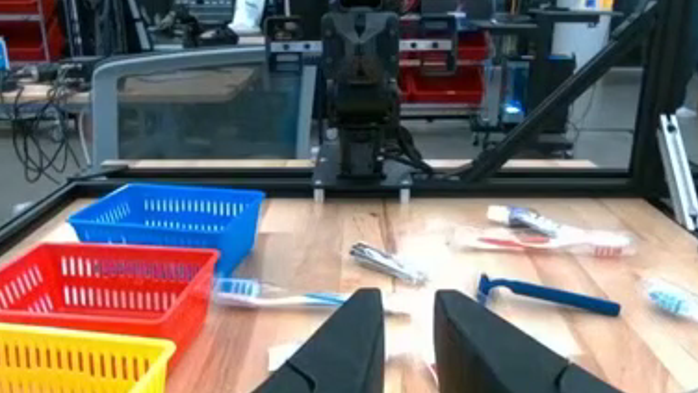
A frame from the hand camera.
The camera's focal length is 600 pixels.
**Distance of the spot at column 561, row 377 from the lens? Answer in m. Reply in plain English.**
Seen from the camera, the spot at column 561, row 377 lies at a depth of 0.070 m.

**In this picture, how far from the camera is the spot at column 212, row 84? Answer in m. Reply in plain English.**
The spot at column 212, row 84 has a depth from the camera of 1.111 m.

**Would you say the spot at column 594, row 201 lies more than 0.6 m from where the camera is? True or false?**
True

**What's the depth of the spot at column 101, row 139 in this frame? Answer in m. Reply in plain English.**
The distance between the camera and the spot at column 101, row 139 comes out to 1.035 m.

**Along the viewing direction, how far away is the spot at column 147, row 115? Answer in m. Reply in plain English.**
In camera coordinates, the spot at column 147, row 115 has a depth of 1.065 m.

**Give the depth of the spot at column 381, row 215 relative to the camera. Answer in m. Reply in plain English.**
Seen from the camera, the spot at column 381, row 215 lies at a depth of 0.703 m.

